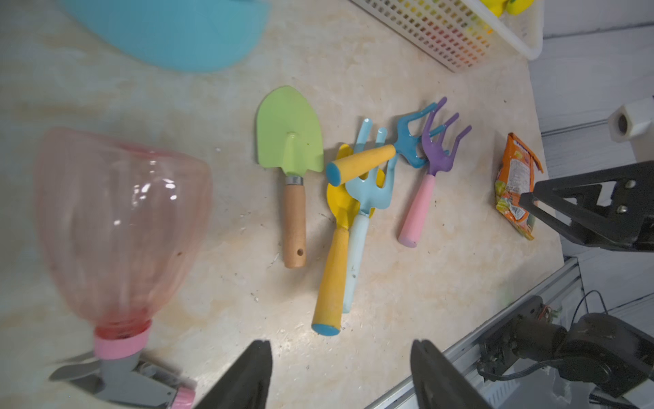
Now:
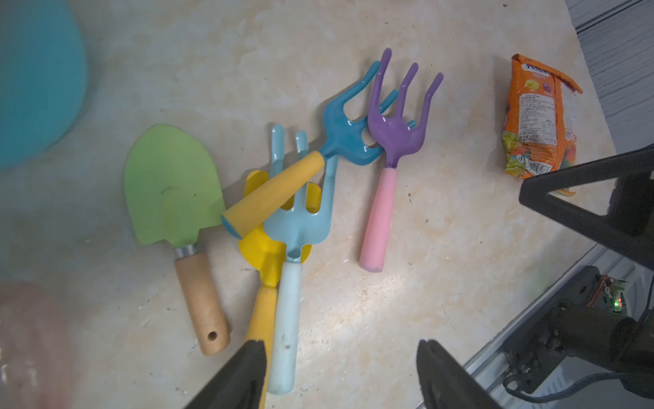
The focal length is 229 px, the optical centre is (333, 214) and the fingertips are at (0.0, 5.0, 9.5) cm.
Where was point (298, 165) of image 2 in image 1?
[380, 149]
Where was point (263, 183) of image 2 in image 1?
[353, 154]
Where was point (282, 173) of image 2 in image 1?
[368, 151]
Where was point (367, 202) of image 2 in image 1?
[409, 196]
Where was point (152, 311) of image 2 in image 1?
[250, 222]
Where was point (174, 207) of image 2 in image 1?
[292, 147]
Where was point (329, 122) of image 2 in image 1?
[399, 130]
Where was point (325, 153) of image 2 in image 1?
[395, 149]
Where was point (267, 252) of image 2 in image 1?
[340, 206]
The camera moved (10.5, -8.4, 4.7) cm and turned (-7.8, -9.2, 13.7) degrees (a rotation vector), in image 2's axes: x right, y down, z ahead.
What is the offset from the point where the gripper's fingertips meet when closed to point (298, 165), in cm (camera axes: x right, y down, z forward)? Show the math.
In image 1: (380, 149)
Lens distortion: small
Without the rotation = (380, 149) rotated by (7.8, 9.2, -13.7) degrees = (401, 95)
Disparity in x = 401 - 298 = 103 px
Pixels from centre = 401 - 333 = 68 px
Depth = (focal length × move right - pixels from centre × move ahead) / disparity = (229 × 10.5 - 68 × 4.7) / 103 = (2404.5 - 319.6) / 103 = 2084.9 / 103 = 20.2 cm
Right of the camera ≈ -3.1 cm
Down from the camera ≈ -4.0 cm
Offset = (right, down, depth) - fingertips = (-3.1, -4.0, 20.2) - (0.0, 5.0, 9.5) = (-3.1, -9.0, 10.7) cm
Would the fingertips close on that exact spot? no
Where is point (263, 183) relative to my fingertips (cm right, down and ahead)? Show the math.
In image 1: (353, 154)
Lens distortion: small
Without the rotation = (353, 154) rotated by (7.8, 9.2, -13.7) degrees = (373, 110)
Disparity in x = 373 - 263 = 110 px
Pixels from centre = 373 - 333 = 40 px
Depth = (focal length × move right - pixels from centre × move ahead) / disparity = (229 × 10.5 - 40 × 4.7) / 110 = (2404.5 - 188) / 110 = 2216.5 / 110 = 20.1 cm
Right of the camera ≈ -6.2 cm
Down from the camera ≈ -2.5 cm
Offset = (right, down, depth) - fingertips = (-6.2, -2.5, 20.1) - (0.0, 5.0, 9.5) = (-6.2, -7.5, 10.6) cm
Would the fingertips close on that exact spot? no
